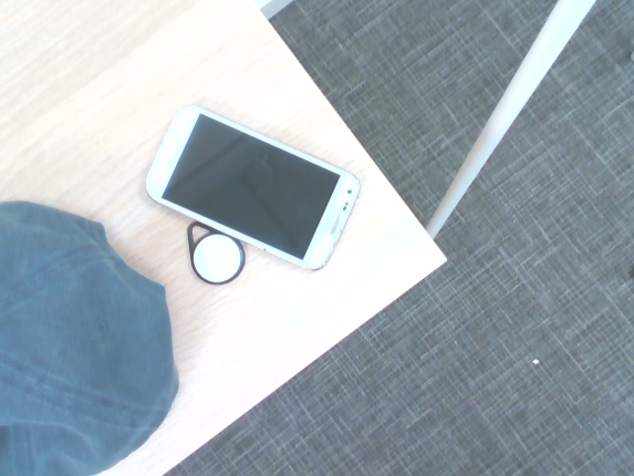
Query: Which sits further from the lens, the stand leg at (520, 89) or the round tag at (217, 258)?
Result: stand leg
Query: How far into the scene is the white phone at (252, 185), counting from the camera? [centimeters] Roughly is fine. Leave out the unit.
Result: 43
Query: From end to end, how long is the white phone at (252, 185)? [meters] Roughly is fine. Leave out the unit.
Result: 0.13
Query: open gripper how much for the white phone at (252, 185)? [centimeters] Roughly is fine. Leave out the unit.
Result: 7
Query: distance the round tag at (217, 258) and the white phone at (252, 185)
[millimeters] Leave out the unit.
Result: 53
